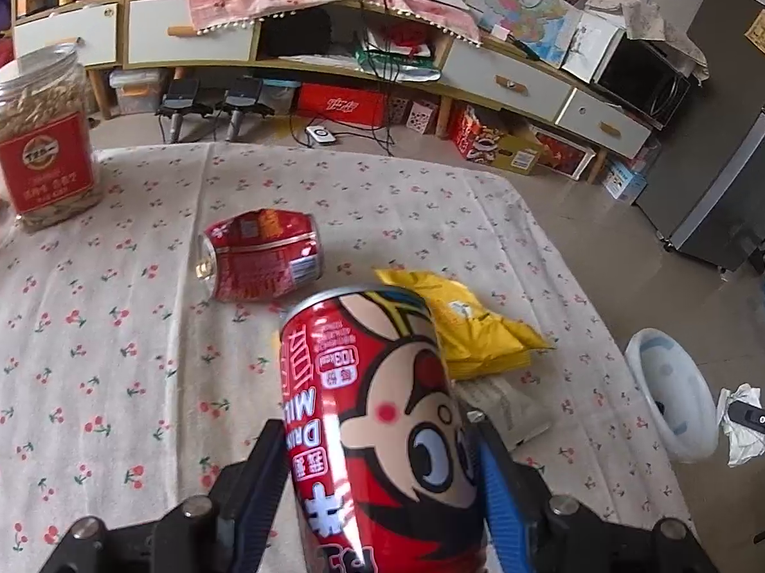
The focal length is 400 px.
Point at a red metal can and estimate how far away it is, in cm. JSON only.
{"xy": [378, 453], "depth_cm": 8.8}
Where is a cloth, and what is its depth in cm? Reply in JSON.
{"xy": [81, 380], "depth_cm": 19.9}
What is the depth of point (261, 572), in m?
0.18
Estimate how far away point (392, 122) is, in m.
1.20
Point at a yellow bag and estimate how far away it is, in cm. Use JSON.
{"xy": [478, 342], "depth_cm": 26.8}
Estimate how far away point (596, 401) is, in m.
0.31
